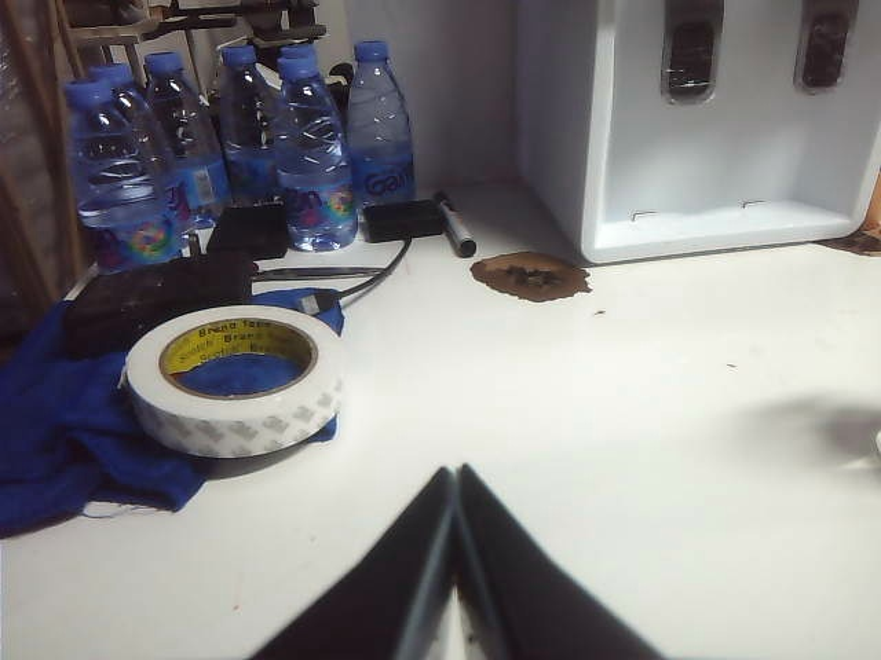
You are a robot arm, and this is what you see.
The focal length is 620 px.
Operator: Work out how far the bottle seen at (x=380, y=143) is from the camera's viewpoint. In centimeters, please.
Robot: 62.2
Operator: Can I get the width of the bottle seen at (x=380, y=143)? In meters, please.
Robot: 0.058
